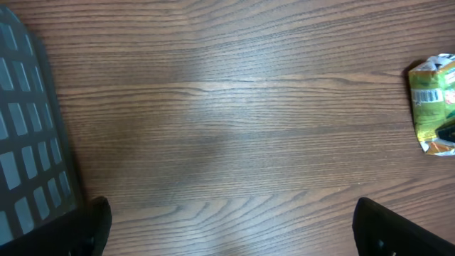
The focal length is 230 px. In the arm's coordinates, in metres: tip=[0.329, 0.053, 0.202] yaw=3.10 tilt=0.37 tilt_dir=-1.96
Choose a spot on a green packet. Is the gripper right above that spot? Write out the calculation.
Green packet: pixel (431, 77)
Where the gripper would land: (207, 136)
Offset right in the image ≈ 0.290 m
Offset up in the image ≈ 0.079 m
Image right, in the arm's axes = (cos(yaw), sin(yaw)) = (cos(3.10), sin(3.10)) = (-0.999, 0.042)
Image up, in the arm's axes = (-sin(yaw), cos(yaw)) = (-0.042, -0.999)
Move = offset right × image right + offset up × image up = 0.290 × (-0.999, 0.042) + 0.079 × (-0.042, -0.999) = (-0.293, -0.067) m
Goal = tip + move = (0.329, 0.053) + (-0.293, -0.067) = (0.036, -0.014) m
Length of the move = √((-0.293)² + (-0.067)²) = 0.301 m
Lined up (within 0.02 m)? 0.301 ≥ 0.02, so no
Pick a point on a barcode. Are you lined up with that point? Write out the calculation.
Barcode: pixel (427, 96)
Where the gripper would land: (207, 136)
Offset right in the image ≈ 0.294 m
Offset up in the image ≈ 0.055 m
Image right, in the arm's axes = (cos(yaw), sin(yaw)) = (cos(3.10), sin(3.10)) = (-0.999, 0.042)
Image up, in the arm's axes = (-sin(yaw), cos(yaw)) = (-0.042, -0.999)
Move = offset right × image right + offset up × image up = 0.294 × (-0.999, 0.042) + 0.055 × (-0.042, -0.999) = (-0.296, -0.043) m
Goal = tip + move = (0.329, 0.053) + (-0.296, -0.043) = (0.033, 0.010) m
Length of the move = √((-0.296)² + (-0.043)²) = 0.299 m
Lined up (within 0.02 m)? 0.299 ≥ 0.02, so no
